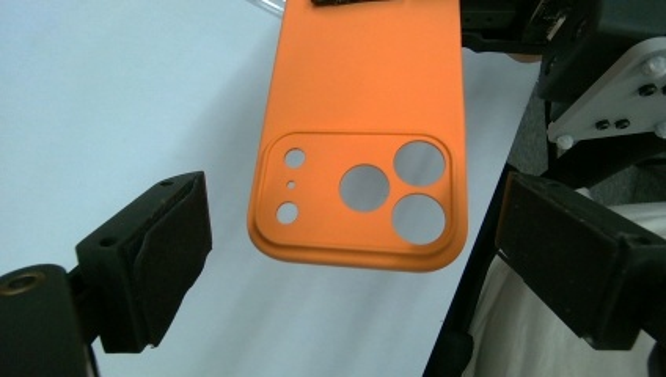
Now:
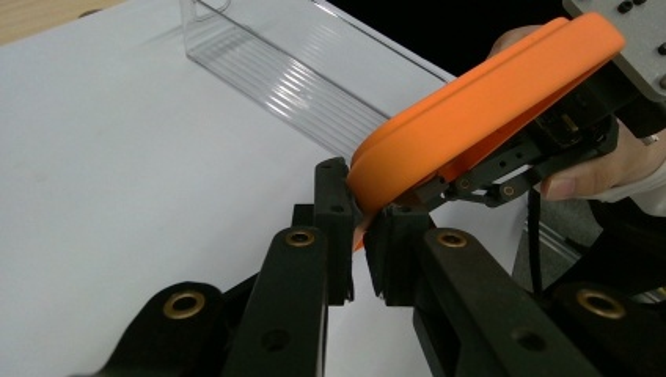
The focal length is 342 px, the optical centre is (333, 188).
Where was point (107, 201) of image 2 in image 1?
[62, 118]
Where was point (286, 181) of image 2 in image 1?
[253, 71]
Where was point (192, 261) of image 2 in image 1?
[162, 170]
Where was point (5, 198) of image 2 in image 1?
out of view
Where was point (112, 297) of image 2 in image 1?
[90, 213]
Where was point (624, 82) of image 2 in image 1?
moved
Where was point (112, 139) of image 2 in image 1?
[49, 45]
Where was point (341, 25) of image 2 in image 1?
out of view
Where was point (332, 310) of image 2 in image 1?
hidden
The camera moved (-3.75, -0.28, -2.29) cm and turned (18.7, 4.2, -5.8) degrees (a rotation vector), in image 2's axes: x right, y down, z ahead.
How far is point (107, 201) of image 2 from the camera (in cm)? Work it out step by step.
Match in image 1: (62, 118)
Lens distortion: small
Without the rotation = (62, 118) rotated by (-18.7, -4.2, 5.8) degrees = (30, 200)
Disparity in x = 30 - 107 = -77 px
Pixels from centre = 30 - 333 = -303 px
Depth = (focal length · move right - pixels from centre · move ahead) / disparity = (342 · (-3.75) - (-303) · (-2.29)) / (-77) = (-1282.5 - 693.87) / (-77) = -1976.37 / (-77) = 25.7 cm
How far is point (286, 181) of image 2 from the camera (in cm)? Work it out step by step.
Match in image 1: (253, 71)
Lens distortion: small
Without the rotation = (253, 71) rotated by (-18.7, -4.2, 5.8) degrees = (238, 177)
Disparity in x = 238 - 286 = -48 px
Pixels from centre = 238 - 333 = -95 px
Depth = (focal length · move right - pixels from centre · move ahead) / disparity = (342 · (-3.75) - (-95) · (-2.29)) / (-48) = (-1282.5 - 217.55) / (-48) = -1500.05 / (-48) = 31.3 cm
